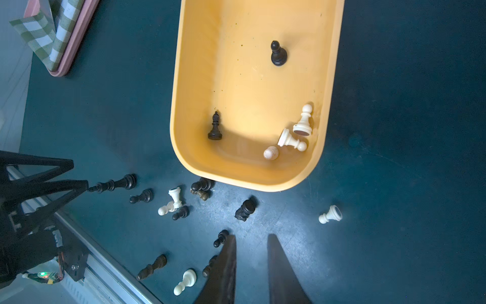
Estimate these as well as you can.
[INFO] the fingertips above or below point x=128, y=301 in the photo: above
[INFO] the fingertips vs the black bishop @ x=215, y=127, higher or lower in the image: lower
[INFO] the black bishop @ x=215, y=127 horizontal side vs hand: left
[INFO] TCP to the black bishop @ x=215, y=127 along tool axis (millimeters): 163
